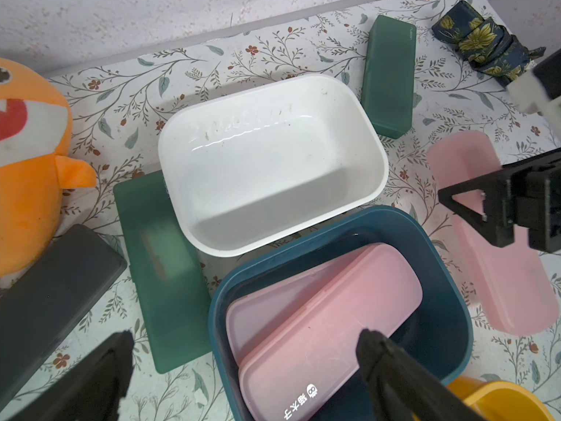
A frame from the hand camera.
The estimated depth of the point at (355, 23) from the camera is 16.8 in.
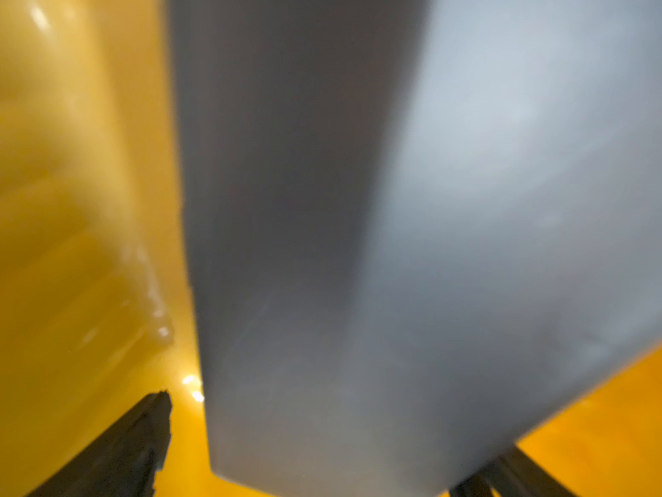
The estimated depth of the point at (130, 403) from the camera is 4.6 in.
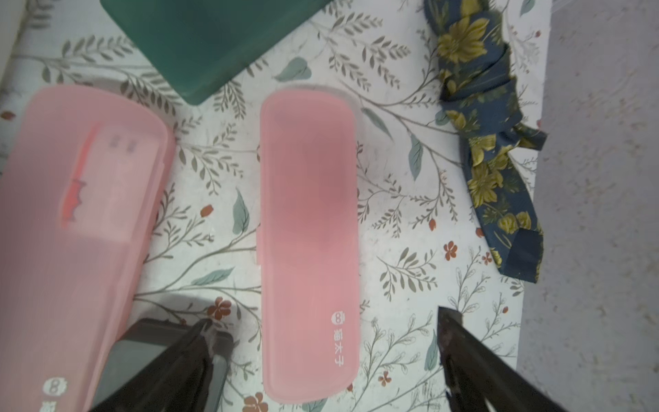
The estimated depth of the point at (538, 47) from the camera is 10.3 in.
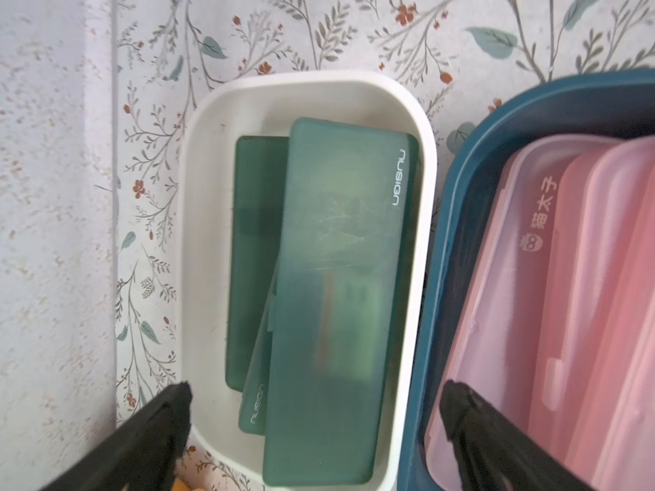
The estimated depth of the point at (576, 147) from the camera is 5.7 in.
